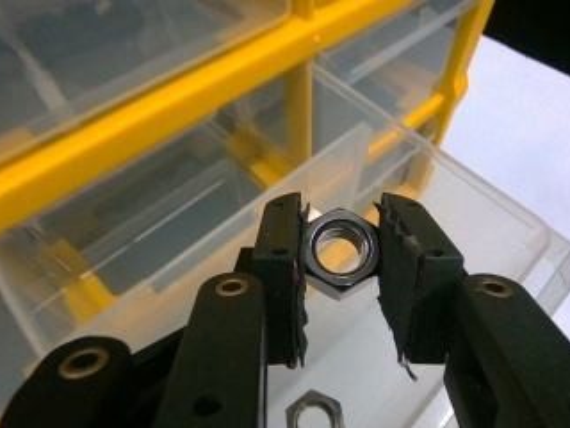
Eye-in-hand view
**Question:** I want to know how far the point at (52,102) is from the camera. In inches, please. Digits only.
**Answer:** 3.8

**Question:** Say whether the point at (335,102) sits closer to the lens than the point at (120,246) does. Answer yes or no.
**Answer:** Yes.

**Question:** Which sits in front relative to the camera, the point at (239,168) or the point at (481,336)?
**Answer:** point at (481,336)

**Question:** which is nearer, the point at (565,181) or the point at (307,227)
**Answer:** point at (307,227)

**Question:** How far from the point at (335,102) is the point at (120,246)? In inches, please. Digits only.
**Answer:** 5.2

